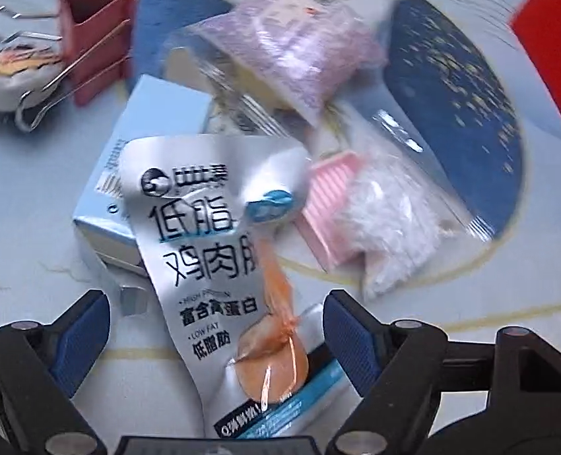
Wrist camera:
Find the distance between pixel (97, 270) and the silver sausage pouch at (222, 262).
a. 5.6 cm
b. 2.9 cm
a. 5.6 cm
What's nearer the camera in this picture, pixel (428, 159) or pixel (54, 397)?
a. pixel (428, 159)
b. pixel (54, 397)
b. pixel (54, 397)
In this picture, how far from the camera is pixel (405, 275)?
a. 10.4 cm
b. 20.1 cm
b. 20.1 cm
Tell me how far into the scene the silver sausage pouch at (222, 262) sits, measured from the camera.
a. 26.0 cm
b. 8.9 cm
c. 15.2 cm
c. 15.2 cm
